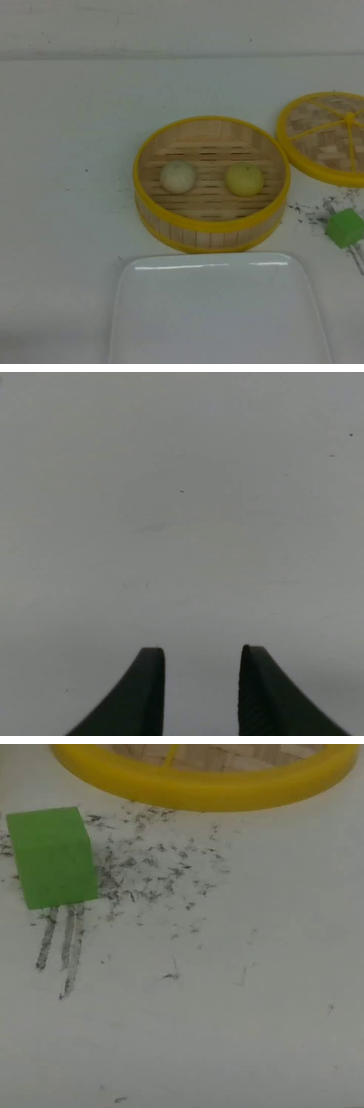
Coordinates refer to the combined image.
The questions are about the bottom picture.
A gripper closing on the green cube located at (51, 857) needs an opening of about 3.6 cm.
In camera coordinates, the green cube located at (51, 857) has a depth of 31.7 cm.
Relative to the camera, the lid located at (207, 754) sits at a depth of 43.4 cm.
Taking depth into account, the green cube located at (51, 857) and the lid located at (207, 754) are 16.2 cm apart.
